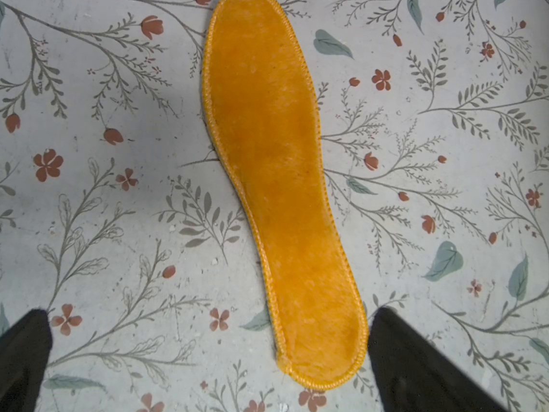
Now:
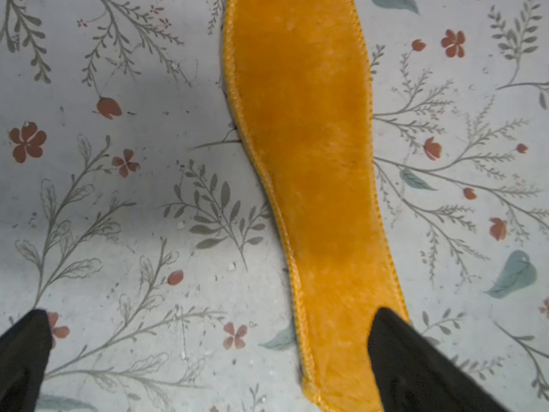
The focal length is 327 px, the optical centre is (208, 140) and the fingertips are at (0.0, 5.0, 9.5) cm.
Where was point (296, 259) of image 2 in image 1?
[265, 251]
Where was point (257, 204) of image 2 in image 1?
[233, 209]
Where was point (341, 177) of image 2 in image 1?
[298, 184]
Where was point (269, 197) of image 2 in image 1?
[242, 202]
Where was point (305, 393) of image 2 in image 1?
[279, 366]
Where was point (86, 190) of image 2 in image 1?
[95, 202]
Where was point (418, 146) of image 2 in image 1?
[359, 159]
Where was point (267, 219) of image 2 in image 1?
[242, 221]
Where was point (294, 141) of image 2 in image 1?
[259, 157]
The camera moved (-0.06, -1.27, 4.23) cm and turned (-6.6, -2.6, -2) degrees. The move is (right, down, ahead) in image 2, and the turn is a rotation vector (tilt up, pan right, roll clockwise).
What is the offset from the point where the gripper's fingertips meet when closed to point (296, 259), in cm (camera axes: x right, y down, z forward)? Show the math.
Match in image 1: (265, 251)
Lens distortion: small
Without the rotation = (265, 251) rotated by (6.6, 2.6, 2) degrees = (275, 213)
Disparity in y = 213 - 259 = -46 px
Pixels from centre = 213 - 140 = 73 px
Depth = (focal length * move down - pixels from centre * move ahead) / disparity = (327 * (-1.27) - 73 * 4.23) / (-46) = (-415.29 - 308.79) / (-46) = -724.08 / (-46) = 15.7 cm
Right of the camera: about 4.2 cm
Down from the camera: about 5.3 cm
From the fingertips = (right, down, depth) - fingertips = (4.2, 5.3, 15.7) - (0.0, 5.0, 9.5) = (4.2, 0.3, 6.2) cm
Between the fingers? no
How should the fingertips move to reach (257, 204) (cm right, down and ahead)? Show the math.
Match in image 1: (233, 209)
Lens distortion: small, but non-square pixels can throw off triangulation
Depth by eye: about 16.6 cm
Right of the camera: about 2.5 cm
Down from the camera: about 3.0 cm
From the fingertips = (right, down, depth) - fingertips = (2.5, 3.0, 16.6) - (0.0, 5.0, 9.5) = (2.5, -2.0, 7.1) cm
Between the fingers? no
